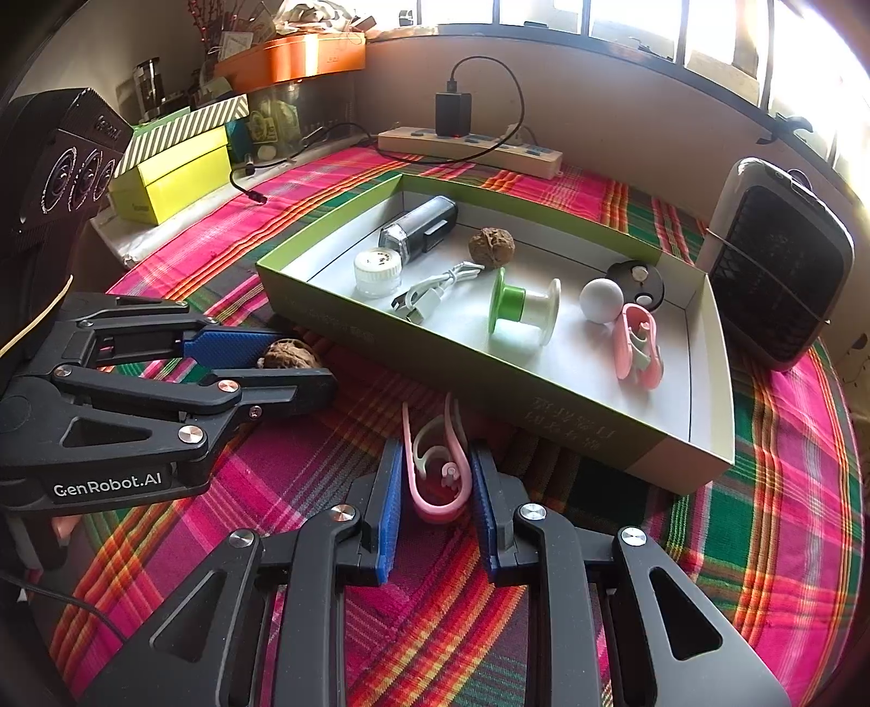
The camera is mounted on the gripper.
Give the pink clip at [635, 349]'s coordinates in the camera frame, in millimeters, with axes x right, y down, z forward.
(102, -7, 146)
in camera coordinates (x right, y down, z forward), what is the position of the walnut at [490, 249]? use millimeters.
(34, -68, 187)
